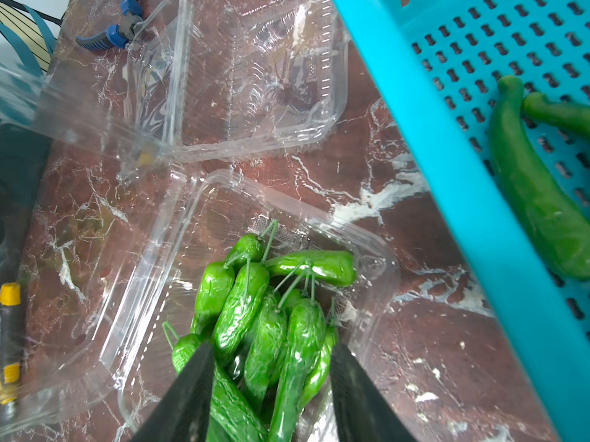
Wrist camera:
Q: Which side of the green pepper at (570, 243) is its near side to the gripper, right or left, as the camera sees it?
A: left
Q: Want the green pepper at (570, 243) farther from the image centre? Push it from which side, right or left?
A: left
